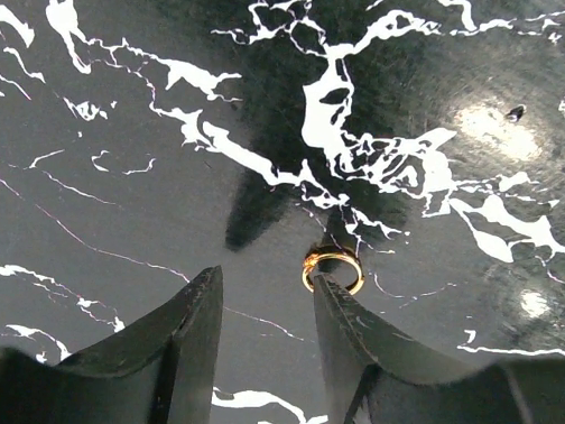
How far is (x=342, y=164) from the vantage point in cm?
13.2

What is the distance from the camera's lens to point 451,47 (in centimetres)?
11.1

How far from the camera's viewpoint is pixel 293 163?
135 mm

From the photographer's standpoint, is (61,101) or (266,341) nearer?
(61,101)

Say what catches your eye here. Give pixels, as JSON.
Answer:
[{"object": "tiny coppery-gold ring", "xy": [333, 268]}]

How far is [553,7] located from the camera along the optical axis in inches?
4.06

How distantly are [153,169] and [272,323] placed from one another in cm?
7.6

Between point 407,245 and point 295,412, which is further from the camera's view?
point 295,412

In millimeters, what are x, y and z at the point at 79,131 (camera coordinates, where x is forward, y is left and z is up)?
(142, 66, 26)

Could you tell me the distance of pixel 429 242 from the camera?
142 millimetres

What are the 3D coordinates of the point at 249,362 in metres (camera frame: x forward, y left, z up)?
(0.188, 0.014, -0.066)

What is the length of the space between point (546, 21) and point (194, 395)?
0.389 feet

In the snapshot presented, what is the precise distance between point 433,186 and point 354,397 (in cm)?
7.3

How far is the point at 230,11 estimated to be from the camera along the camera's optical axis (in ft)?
0.38

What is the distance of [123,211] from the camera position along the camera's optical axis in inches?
6.12

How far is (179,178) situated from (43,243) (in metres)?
0.07

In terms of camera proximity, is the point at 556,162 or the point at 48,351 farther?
the point at 48,351

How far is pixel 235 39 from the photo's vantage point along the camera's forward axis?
119 millimetres
